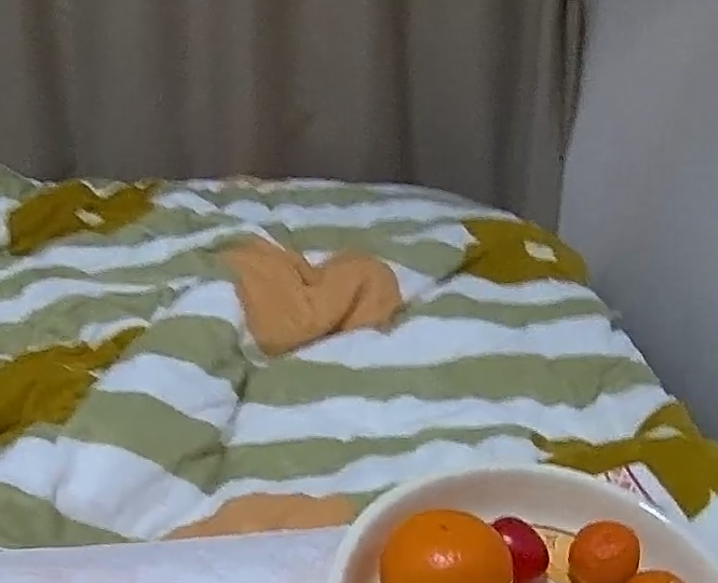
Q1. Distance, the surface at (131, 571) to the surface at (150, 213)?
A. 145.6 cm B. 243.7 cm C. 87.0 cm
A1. C.

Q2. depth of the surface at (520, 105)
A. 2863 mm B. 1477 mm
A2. B.

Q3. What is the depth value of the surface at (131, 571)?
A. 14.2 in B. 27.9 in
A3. A.

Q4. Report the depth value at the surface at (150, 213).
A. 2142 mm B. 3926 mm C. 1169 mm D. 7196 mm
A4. C.

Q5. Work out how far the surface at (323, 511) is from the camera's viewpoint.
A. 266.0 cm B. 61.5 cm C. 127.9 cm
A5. B.

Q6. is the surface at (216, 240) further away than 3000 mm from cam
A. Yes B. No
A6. B.

